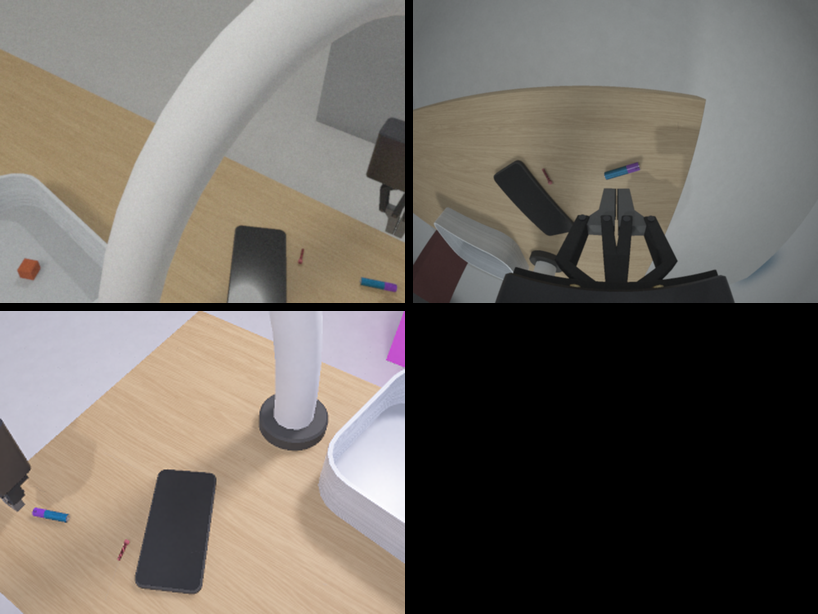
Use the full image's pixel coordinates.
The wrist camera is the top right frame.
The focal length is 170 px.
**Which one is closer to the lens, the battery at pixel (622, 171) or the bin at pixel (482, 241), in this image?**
battery

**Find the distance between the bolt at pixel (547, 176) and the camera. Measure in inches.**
8.4

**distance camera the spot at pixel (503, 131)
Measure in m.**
0.188

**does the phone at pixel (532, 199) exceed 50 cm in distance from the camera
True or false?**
False

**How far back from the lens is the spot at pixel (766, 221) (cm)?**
156.1

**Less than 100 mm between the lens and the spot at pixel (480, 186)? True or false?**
False

